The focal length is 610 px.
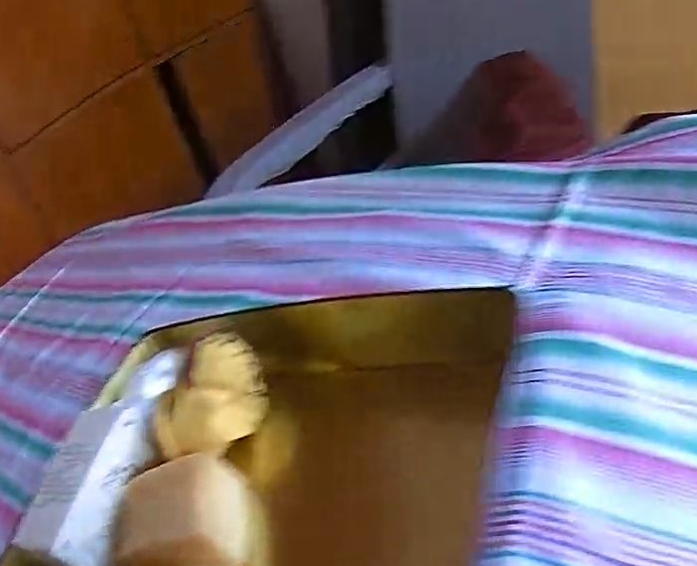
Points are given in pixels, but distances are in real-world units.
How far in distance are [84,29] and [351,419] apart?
1.120 meters

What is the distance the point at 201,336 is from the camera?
0.410m

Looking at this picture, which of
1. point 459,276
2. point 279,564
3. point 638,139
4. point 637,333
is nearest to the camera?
point 279,564

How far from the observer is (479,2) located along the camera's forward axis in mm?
923

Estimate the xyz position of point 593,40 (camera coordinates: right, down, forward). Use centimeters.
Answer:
(33.8, -39.0, 83.6)

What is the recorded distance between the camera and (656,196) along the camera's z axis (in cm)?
40.2

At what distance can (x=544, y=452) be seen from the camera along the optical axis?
0.270 m

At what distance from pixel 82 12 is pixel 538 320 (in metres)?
1.160

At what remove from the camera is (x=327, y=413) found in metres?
0.352

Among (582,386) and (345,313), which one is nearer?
(582,386)

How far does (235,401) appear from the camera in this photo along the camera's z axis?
33.5 cm

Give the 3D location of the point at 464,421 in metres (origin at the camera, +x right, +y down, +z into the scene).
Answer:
(0.060, 0.072, 0.307)

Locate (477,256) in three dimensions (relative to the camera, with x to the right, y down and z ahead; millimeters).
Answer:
(89, -19, 427)

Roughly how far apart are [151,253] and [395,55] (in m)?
0.604

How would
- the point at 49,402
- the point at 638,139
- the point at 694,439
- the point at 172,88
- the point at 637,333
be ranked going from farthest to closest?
the point at 172,88
the point at 49,402
the point at 638,139
the point at 637,333
the point at 694,439

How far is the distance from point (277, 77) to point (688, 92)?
1038mm

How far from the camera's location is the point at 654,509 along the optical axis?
22.5cm

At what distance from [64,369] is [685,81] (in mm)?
868

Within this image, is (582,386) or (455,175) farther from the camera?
(455,175)

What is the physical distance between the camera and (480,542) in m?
0.244

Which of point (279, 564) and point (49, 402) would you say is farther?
point (49, 402)

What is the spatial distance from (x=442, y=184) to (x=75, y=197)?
0.876 metres

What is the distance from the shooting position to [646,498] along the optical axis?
23.1cm
